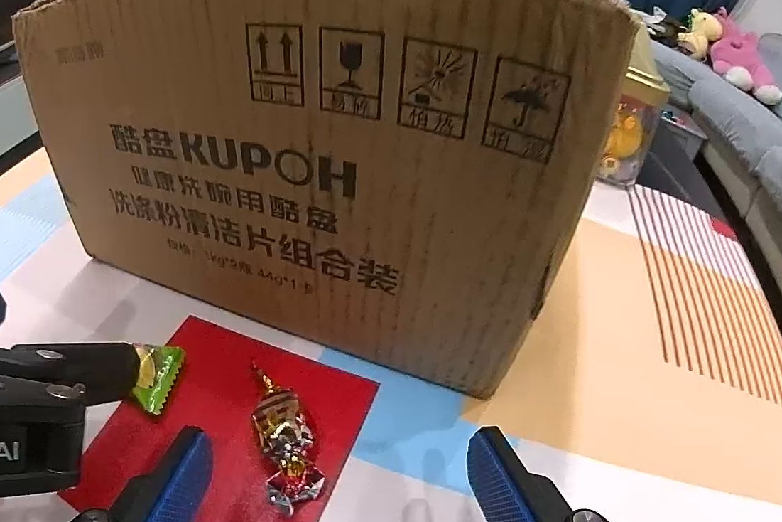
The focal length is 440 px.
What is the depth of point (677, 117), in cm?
120.7
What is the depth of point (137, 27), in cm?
10.6
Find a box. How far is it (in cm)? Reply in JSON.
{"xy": [320, 163], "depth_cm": 12.0}
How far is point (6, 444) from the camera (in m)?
0.062
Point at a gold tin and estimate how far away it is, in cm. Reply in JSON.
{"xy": [631, 107], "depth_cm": 25.9}
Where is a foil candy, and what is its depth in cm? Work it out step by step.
Pixel: (283, 434)
Opposite edges: (259, 444), (312, 433)
Size in the image = √((312 − 259)² + (444 − 433)²) = 54 px
True size ≈ 1.9 cm
Depth = focal length × true size ÷ size in the image = 440 × 1.9 ÷ 54 = 15.5 cm
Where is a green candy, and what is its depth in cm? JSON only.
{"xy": [156, 376], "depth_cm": 16.6}
